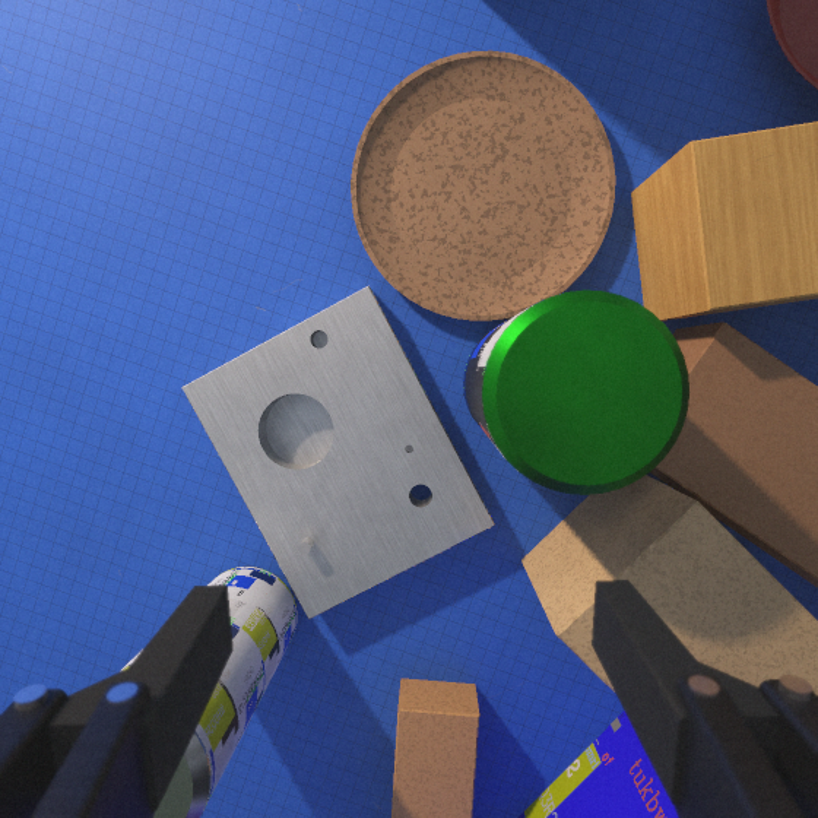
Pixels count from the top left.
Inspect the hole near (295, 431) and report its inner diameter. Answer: 4 centimetres
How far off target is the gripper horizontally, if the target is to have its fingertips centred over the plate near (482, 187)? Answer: 15 centimetres
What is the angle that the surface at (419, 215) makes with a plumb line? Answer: 90°
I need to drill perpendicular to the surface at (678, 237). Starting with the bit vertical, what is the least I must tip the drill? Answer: 90°
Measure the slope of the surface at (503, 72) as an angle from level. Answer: 22°
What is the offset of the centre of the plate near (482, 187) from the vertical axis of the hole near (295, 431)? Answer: 15 centimetres
